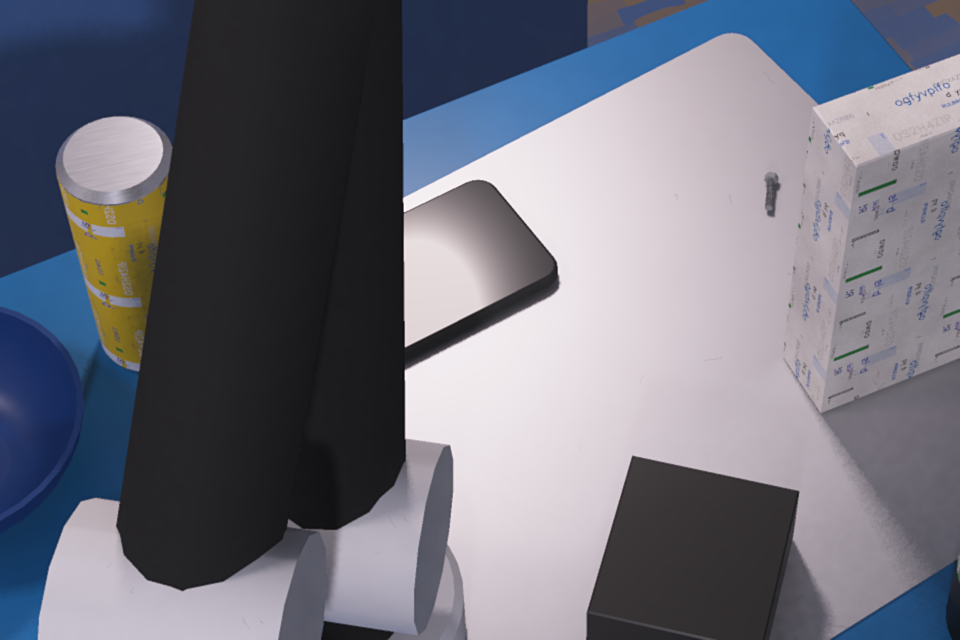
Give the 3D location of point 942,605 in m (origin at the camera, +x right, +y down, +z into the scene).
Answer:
(0.208, 0.128, 1.046)

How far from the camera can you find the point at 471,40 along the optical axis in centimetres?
165.7

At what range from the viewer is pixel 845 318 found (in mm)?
1056

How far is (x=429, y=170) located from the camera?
1214 millimetres

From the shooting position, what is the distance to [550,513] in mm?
1081

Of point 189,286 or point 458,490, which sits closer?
point 189,286

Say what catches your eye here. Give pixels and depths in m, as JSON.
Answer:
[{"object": "can", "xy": [116, 222], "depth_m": 1.043}]

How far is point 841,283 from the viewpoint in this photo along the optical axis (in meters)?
1.032

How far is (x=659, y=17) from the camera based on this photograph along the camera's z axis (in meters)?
2.178

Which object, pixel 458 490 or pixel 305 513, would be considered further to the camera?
pixel 458 490

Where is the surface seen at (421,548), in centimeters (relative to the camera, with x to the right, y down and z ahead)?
(-2.4, 9.2, 93.6)

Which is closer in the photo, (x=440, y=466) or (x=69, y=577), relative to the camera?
(x=69, y=577)

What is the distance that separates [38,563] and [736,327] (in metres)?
0.354

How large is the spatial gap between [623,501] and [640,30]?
336mm

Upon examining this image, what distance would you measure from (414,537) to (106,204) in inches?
8.76

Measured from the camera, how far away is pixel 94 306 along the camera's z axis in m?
1.109

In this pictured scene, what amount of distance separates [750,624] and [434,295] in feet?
0.828

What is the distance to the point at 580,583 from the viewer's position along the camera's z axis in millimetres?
1058
